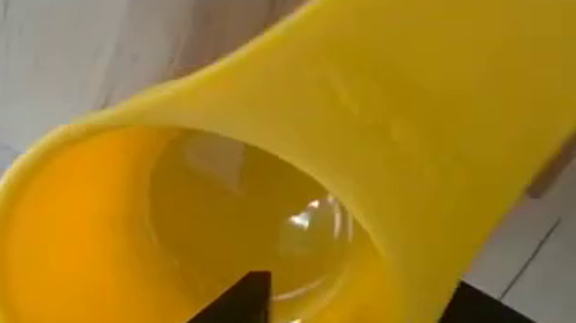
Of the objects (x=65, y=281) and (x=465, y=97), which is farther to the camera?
(x=65, y=281)

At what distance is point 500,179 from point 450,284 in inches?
0.67

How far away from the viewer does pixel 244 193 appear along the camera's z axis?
0.122m

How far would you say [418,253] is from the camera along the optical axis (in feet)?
0.275

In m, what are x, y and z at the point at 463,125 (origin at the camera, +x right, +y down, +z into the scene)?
(0.023, -0.005, 0.080)

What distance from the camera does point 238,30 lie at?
11.5 cm

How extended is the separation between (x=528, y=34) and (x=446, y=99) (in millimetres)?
13

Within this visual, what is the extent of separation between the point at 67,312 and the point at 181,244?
2.9cm

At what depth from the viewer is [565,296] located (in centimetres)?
12.4

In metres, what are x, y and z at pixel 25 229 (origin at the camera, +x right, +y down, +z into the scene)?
(-0.043, 0.011, 0.098)

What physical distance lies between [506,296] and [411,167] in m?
0.062

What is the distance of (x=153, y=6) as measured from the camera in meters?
0.116

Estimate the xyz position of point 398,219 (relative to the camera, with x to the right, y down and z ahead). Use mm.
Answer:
(15, 8, 82)

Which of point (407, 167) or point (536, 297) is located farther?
point (536, 297)

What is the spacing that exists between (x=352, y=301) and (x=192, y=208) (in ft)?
0.124

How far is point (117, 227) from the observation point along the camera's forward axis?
4.65 inches

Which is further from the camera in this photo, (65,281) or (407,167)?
(65,281)

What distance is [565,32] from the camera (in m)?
0.076

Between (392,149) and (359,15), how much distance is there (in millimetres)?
18

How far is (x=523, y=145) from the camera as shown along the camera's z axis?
8.1 centimetres

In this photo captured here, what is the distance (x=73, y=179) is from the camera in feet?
0.346
